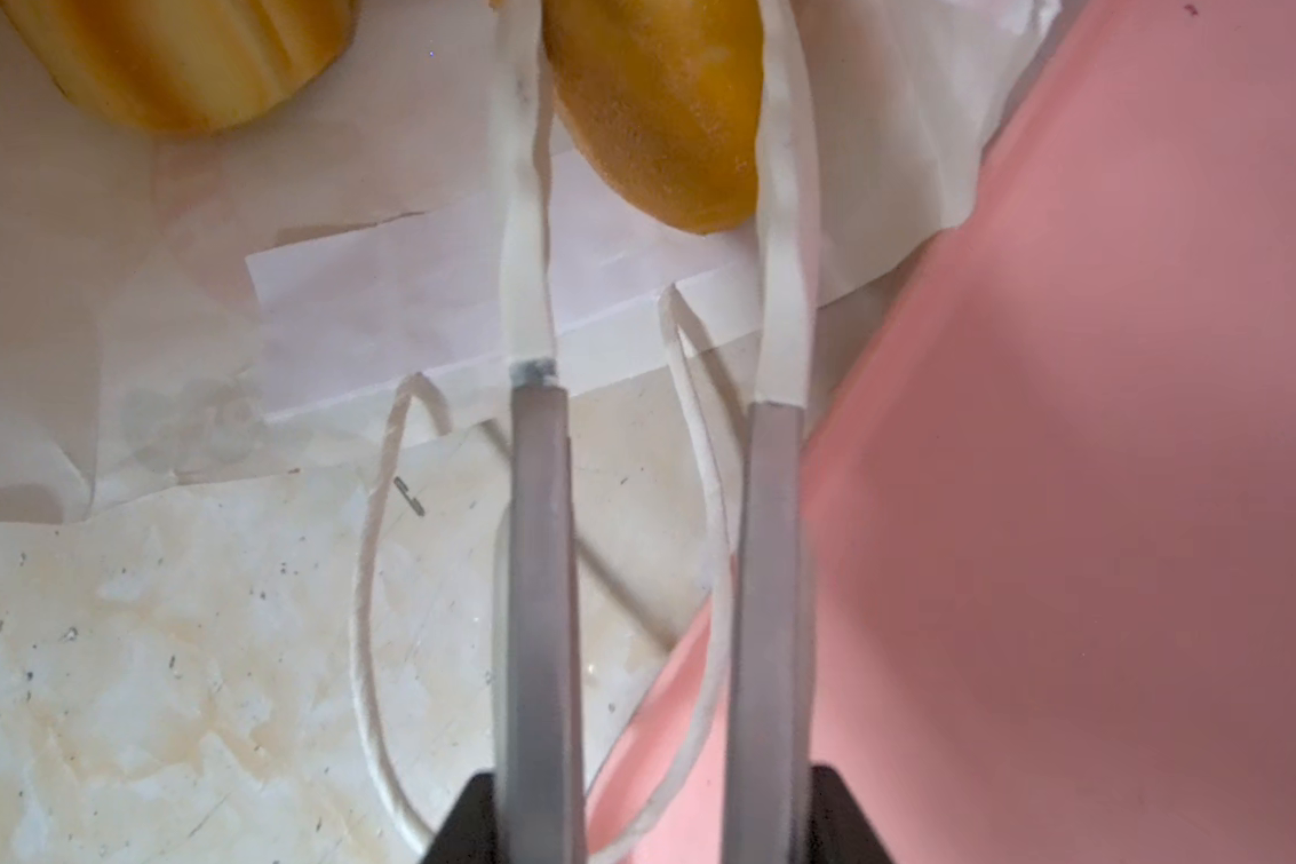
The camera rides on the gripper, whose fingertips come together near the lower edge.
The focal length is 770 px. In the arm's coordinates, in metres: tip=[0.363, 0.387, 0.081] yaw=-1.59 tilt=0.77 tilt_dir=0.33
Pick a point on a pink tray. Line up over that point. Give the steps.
Pink tray: at (1270, 456)
Going straight down, the gripper lands at: (630, 828)
Gap right in the image ≈ 0.096 m
Gap up in the image ≈ 0.048 m
Image right, in the arm's axes = (cos(yaw), sin(yaw)) = (cos(-1.59), sin(-1.59)) = (-0.019, -1.000)
Image up, in the arm's axes = (-sin(yaw), cos(yaw)) = (1.000, -0.019)
Move = gap right × image right + gap up × image up = 0.096 × (-0.019, -1.000) + 0.048 × (1.000, -0.019) = (0.046, -0.097) m
Target = tip + move = (0.363, 0.387) + (0.046, -0.097) = (0.409, 0.290) m
Distance to move = √(0.046² + (-0.097)²) = 0.107 m
Lined up to begin with (within 0.02 m)? 0.107 ≥ 0.02, so no
